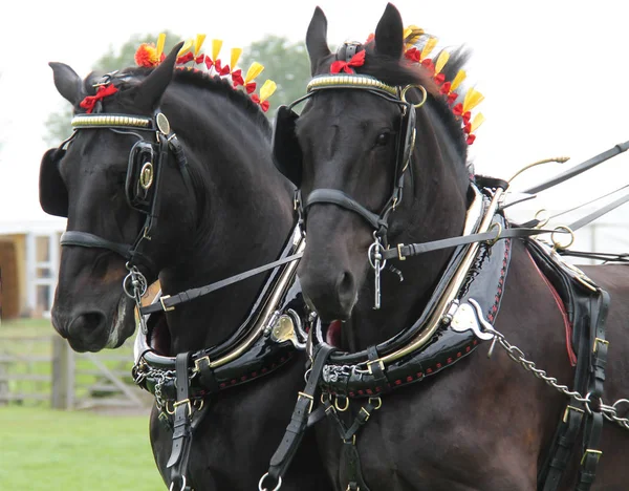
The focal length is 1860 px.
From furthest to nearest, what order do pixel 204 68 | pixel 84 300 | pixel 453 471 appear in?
1. pixel 204 68
2. pixel 84 300
3. pixel 453 471

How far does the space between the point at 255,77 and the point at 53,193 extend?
1550mm

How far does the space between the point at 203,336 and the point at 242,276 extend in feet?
1.16

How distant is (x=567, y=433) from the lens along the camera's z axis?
620 cm

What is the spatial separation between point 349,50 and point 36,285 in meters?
47.3

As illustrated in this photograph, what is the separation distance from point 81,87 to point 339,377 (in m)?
2.02

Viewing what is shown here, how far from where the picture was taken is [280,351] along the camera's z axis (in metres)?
7.48

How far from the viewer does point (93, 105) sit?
7297mm

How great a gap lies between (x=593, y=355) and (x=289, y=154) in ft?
4.07

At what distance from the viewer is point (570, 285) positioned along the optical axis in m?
6.62

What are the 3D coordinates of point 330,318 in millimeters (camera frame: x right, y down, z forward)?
(50, 224, 5723)

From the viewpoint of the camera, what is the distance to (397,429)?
6047 millimetres

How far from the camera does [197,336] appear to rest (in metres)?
7.87

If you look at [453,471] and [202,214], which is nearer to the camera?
[453,471]

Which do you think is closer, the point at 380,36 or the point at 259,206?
the point at 380,36

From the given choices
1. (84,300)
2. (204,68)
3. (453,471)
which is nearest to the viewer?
(453,471)

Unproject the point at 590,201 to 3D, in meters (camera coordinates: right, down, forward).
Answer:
(1.21, -0.19, 8.12)

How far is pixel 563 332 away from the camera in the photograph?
6398 mm

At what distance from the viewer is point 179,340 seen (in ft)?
26.1

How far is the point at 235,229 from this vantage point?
7879 millimetres

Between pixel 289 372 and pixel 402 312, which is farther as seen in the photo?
pixel 289 372

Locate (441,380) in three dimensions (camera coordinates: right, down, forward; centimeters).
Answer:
(42, 44, 605)

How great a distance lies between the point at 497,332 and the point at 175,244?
1.87 metres
